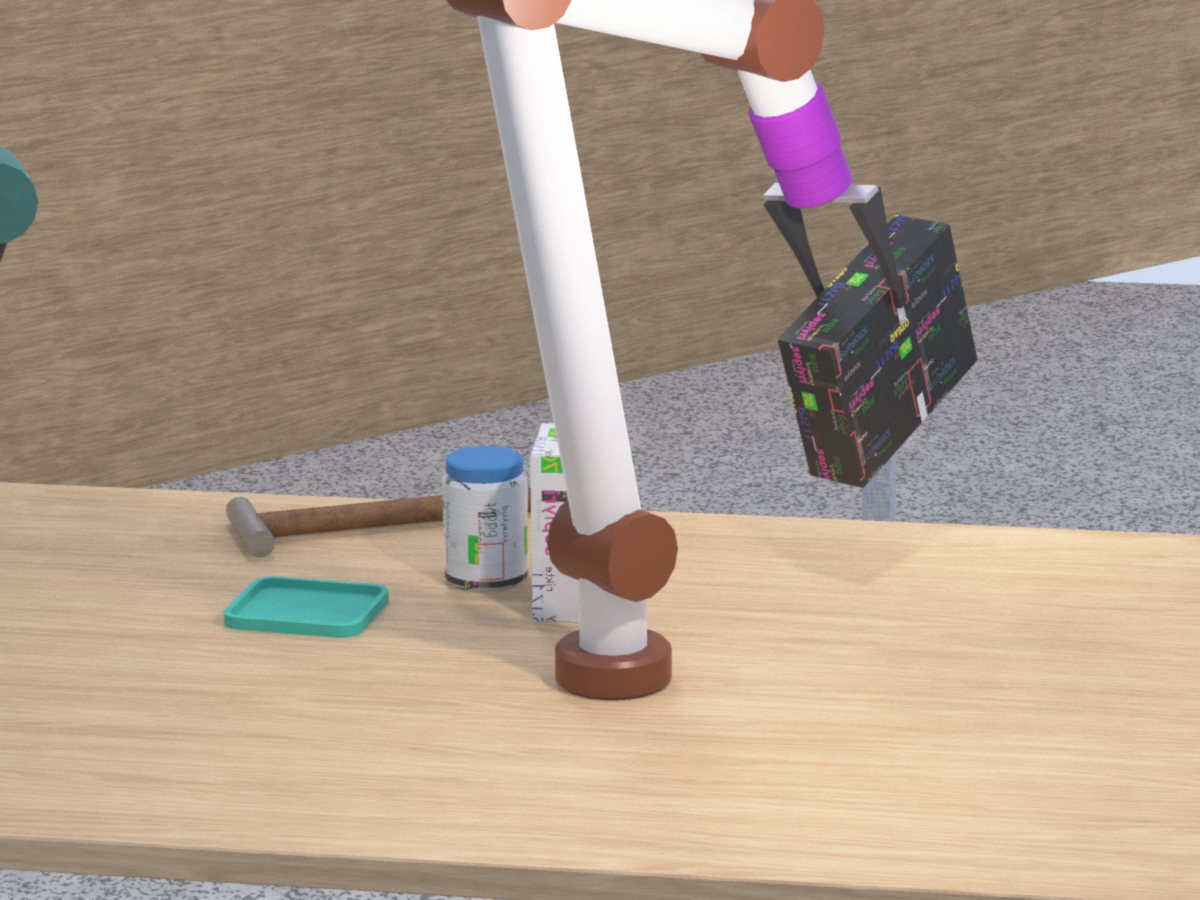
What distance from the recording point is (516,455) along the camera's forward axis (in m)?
3.75

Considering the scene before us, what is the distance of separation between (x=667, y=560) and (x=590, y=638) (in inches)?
3.80

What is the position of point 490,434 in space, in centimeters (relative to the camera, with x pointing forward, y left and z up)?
(727.6, 19.8, 2.8)

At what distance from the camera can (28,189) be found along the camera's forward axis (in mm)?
3741

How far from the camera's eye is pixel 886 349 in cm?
358.8

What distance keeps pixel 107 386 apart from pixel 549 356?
11.844 feet

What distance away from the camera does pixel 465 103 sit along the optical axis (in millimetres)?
7209

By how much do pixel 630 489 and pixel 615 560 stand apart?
6.3 centimetres

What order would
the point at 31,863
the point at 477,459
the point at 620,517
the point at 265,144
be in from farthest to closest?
the point at 265,144 > the point at 477,459 > the point at 620,517 > the point at 31,863

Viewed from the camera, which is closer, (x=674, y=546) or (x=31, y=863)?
(x=31, y=863)

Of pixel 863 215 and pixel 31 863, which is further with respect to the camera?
pixel 863 215

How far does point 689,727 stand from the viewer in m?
3.42

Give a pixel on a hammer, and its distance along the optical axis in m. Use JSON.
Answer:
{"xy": [328, 518], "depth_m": 3.902}

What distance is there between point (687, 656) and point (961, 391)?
13.058 ft

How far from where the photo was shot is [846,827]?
3207 millimetres

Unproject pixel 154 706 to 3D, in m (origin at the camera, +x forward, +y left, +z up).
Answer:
(3.475, 0.386, -0.222)

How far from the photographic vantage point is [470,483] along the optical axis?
3.72 meters

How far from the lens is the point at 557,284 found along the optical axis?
3.35 metres

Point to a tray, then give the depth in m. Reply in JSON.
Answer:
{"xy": [306, 607], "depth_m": 3.703}
